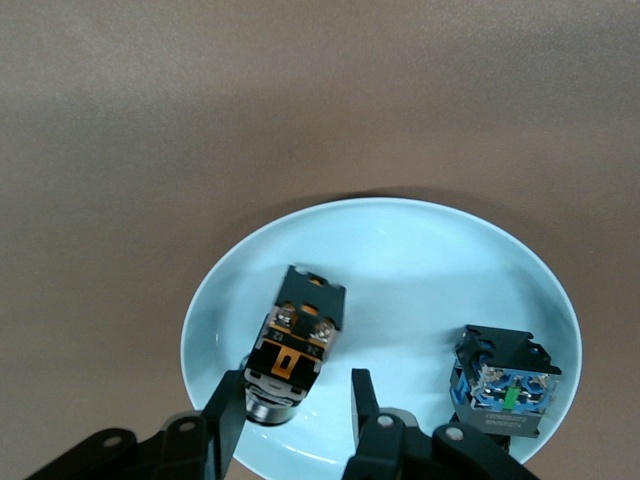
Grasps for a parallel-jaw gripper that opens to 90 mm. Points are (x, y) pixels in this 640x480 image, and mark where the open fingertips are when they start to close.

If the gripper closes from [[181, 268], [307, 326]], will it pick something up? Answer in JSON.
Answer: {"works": false, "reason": "finger_hits_object"}

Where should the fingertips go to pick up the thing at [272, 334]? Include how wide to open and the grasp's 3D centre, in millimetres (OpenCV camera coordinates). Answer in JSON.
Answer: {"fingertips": [[239, 313], [341, 358]], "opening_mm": 53, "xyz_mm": [-15, 43, 181]}

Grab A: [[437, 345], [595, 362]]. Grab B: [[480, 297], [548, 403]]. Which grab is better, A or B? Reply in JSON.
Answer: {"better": "A", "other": "too_narrow"}

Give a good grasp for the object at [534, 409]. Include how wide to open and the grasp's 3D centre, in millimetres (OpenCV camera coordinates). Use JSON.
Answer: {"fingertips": [[401, 234], [417, 164]], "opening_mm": 30, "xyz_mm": [35, -17, 156]}

